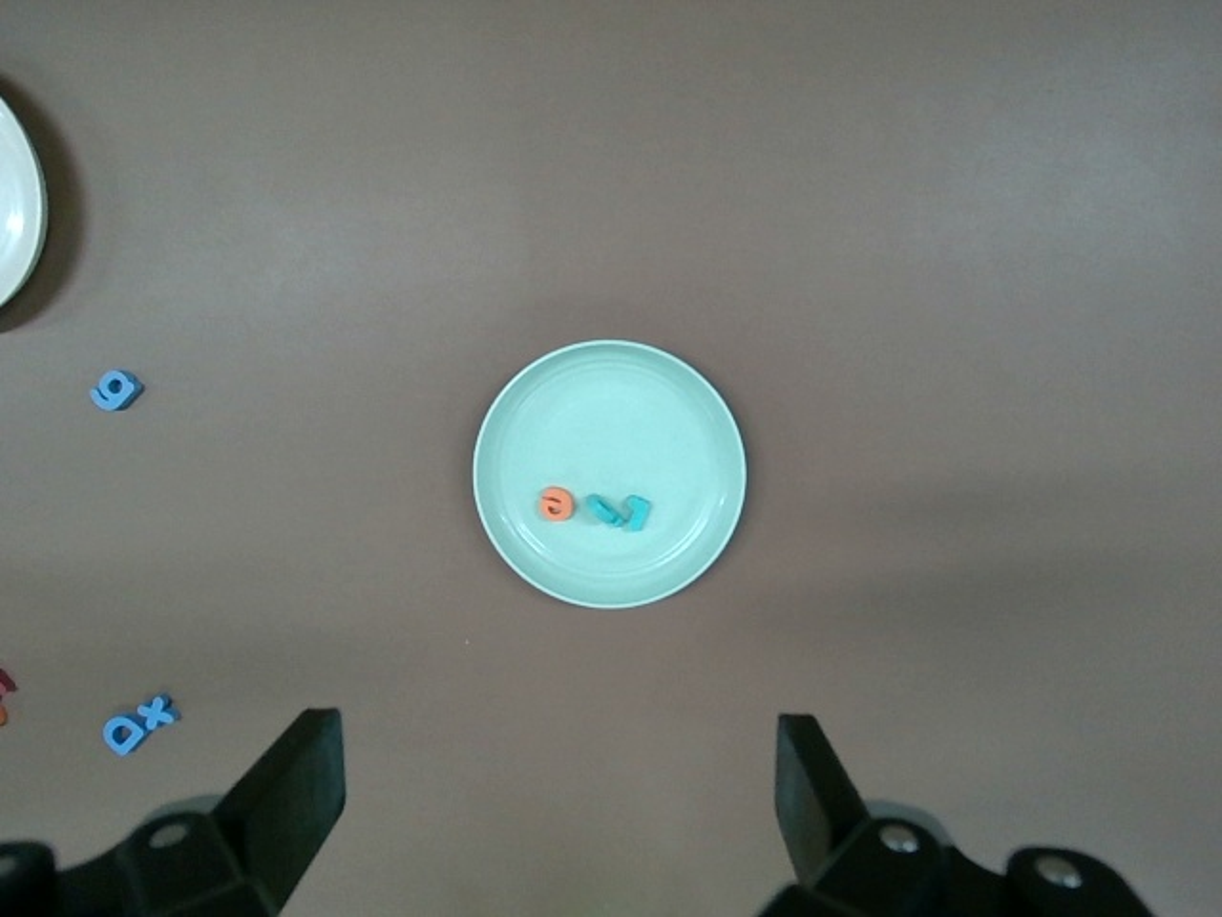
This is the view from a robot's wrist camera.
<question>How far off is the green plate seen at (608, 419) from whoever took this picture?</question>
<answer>The green plate seen at (608, 419) appears at a camera distance of 55.1cm.</answer>
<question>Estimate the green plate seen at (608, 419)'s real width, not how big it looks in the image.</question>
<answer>For the green plate seen at (608, 419), the width is 19.8cm.</answer>
